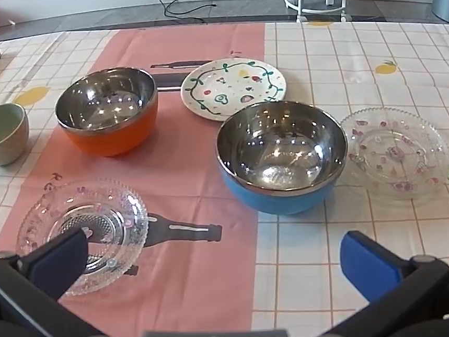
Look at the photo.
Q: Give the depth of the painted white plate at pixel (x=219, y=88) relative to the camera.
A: roughly 56.0 cm
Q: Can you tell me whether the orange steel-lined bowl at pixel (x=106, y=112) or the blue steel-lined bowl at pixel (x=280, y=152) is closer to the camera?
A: the blue steel-lined bowl
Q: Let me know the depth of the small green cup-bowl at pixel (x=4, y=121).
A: roughly 51.1 cm
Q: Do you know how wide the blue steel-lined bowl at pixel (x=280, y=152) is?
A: roughly 12.3 cm
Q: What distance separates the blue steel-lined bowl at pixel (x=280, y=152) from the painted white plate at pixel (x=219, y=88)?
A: roughly 18.9 cm
